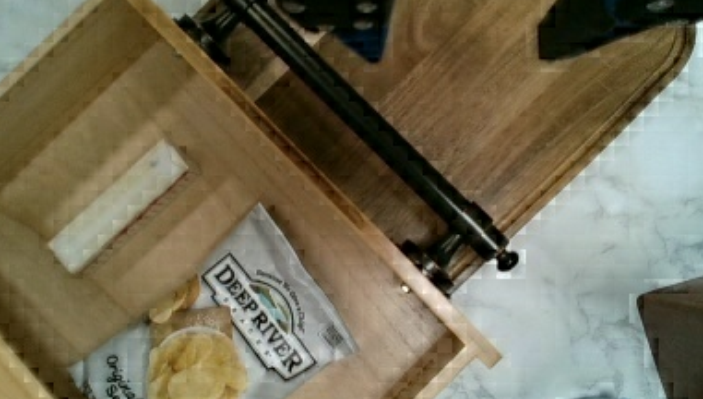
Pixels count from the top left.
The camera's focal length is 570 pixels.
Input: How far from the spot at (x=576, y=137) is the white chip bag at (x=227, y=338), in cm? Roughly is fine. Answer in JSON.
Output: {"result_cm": 31}
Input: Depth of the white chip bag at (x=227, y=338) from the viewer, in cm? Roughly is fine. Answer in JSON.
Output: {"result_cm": 40}
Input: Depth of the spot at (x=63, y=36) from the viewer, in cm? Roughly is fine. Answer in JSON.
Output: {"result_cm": 40}
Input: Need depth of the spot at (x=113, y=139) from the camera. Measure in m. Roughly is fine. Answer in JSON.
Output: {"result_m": 0.46}
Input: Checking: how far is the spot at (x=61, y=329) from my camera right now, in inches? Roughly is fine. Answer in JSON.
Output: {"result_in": 18}
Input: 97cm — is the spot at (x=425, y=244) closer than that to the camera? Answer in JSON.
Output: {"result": true}
